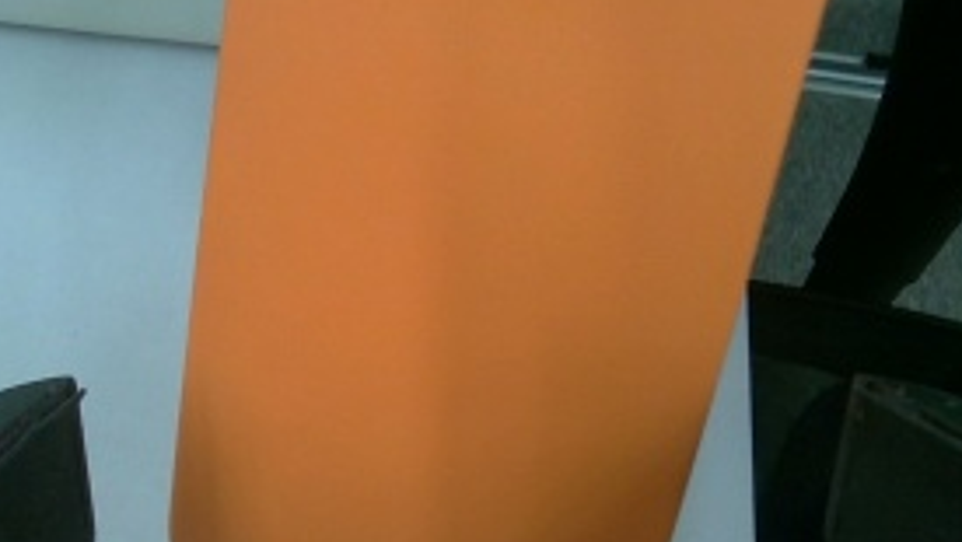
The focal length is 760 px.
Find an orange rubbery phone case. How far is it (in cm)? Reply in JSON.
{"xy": [505, 113], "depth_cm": 8.6}
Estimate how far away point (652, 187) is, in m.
0.09
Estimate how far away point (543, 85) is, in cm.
8.5
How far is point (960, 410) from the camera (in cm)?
8.7
